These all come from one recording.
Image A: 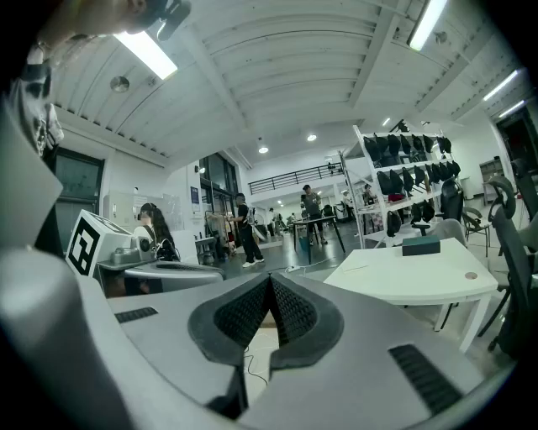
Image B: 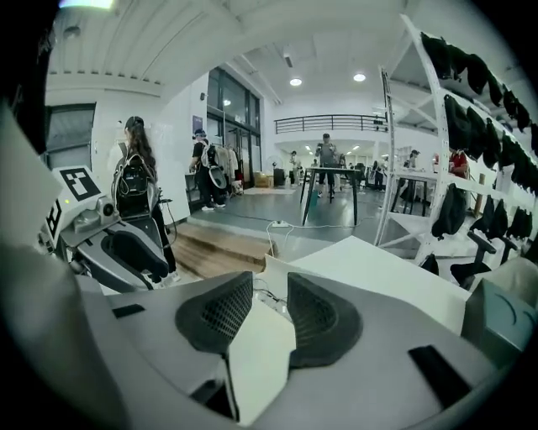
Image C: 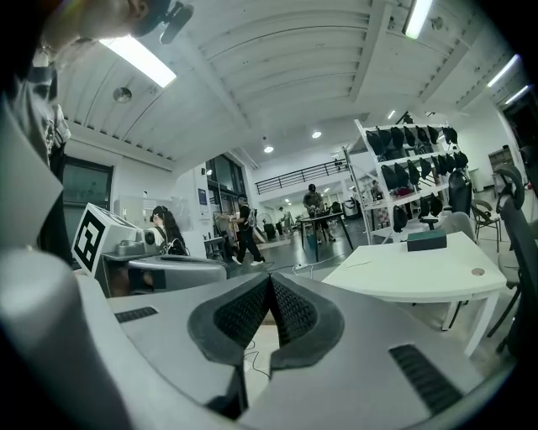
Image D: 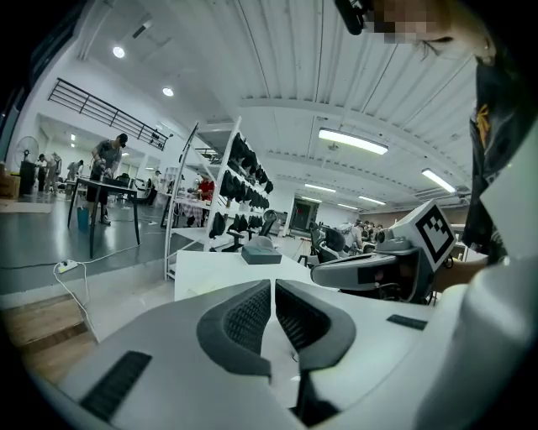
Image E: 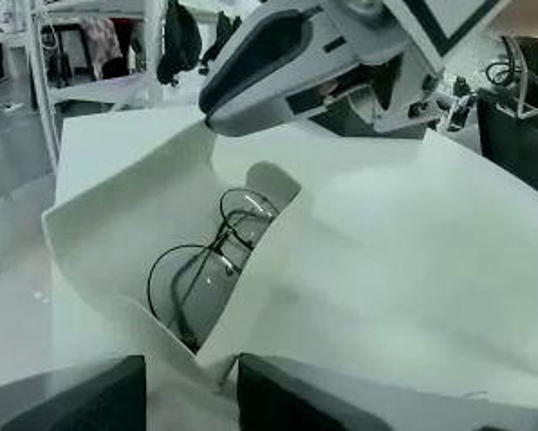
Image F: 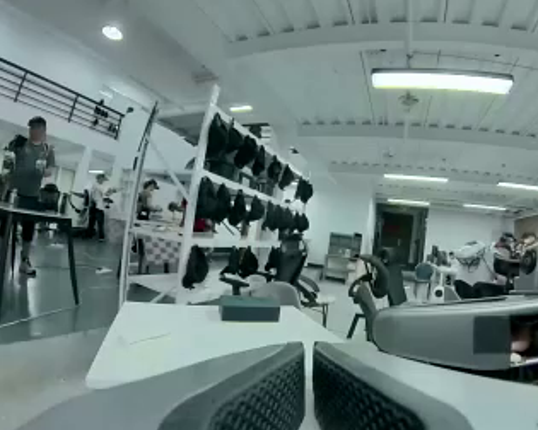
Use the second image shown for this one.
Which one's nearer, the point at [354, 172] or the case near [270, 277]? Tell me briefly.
The case near [270, 277], I think.
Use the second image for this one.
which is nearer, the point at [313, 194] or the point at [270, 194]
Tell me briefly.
It looks like the point at [313, 194] is nearer.
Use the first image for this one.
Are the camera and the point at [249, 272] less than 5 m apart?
Yes
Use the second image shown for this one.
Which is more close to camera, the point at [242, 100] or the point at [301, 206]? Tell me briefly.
The point at [301, 206] is the nearer one.
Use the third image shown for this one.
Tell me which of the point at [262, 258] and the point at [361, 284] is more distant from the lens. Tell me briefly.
I'd go with the point at [262, 258].
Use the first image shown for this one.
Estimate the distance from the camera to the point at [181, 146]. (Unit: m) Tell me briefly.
Approximately 2.04 m.
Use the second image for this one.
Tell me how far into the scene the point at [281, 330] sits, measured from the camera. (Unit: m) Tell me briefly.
0.16 m.
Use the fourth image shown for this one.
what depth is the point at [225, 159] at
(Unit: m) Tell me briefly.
1.11 m or so.
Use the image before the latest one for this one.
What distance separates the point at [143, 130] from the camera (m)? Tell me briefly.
About 0.34 m.
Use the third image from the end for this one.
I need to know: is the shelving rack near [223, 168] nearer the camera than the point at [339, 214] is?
Yes
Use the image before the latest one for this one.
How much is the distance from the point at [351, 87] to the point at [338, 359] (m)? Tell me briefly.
Estimated: 0.15 m.
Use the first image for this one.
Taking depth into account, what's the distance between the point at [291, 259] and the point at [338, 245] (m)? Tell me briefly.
Straight line: 1.15 m.
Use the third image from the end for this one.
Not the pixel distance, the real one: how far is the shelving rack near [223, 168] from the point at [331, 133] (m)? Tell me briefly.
Estimated: 1.74 m.
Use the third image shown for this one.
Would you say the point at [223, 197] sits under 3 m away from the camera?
No
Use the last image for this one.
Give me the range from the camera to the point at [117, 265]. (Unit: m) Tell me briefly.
Its depth is about 3.54 m.
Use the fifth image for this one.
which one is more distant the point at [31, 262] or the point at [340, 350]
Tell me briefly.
Probably the point at [31, 262].
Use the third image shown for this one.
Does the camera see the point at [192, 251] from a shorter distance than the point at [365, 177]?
No
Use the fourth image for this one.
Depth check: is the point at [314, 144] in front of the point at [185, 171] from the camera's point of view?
Yes
